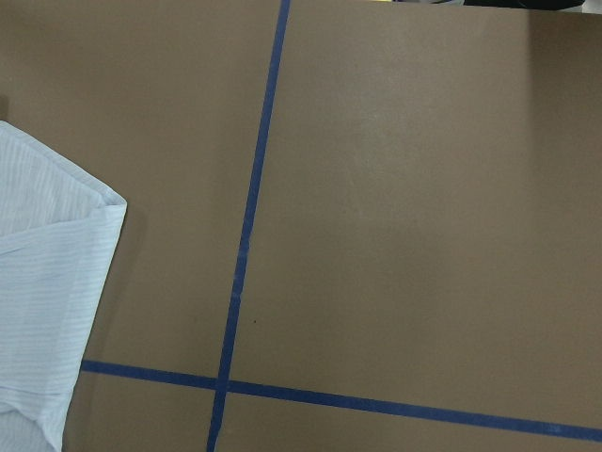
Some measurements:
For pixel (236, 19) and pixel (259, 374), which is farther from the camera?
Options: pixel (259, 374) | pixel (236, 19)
pixel (236, 19)
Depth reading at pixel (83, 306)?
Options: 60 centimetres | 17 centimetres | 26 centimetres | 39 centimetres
39 centimetres
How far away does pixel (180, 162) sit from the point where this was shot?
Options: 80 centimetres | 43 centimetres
43 centimetres
